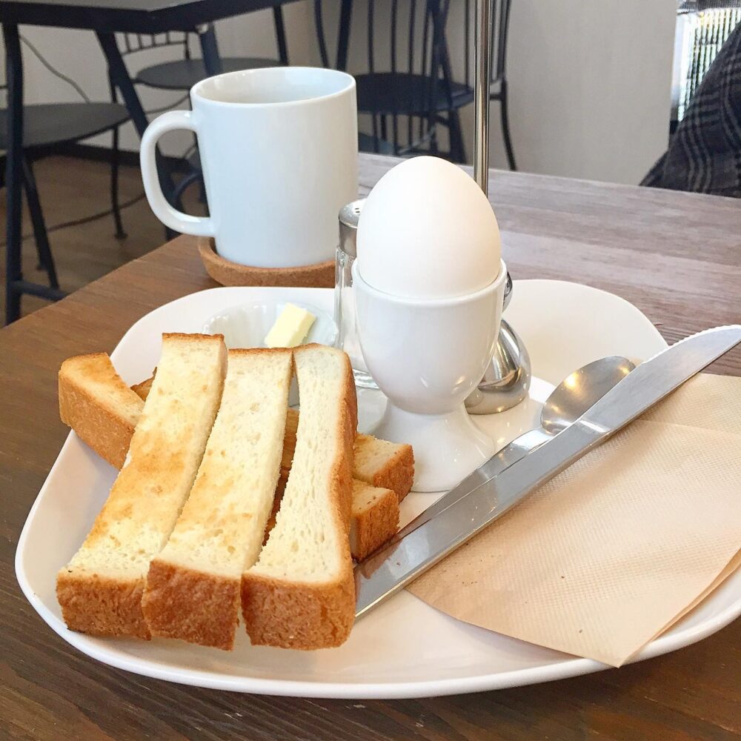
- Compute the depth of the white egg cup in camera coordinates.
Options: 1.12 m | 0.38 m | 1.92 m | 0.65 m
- 0.38 m
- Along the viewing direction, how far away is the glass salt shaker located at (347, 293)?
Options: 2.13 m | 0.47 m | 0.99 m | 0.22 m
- 0.47 m
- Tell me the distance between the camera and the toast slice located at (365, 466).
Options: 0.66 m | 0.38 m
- 0.38 m
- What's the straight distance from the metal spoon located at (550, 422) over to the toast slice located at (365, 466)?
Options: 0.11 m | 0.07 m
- 0.07 m
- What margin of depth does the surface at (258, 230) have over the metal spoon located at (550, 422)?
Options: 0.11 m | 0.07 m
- 0.11 m
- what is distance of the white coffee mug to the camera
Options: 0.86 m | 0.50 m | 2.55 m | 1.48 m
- 0.50 m
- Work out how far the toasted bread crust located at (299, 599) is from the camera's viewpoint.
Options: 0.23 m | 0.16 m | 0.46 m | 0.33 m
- 0.33 m
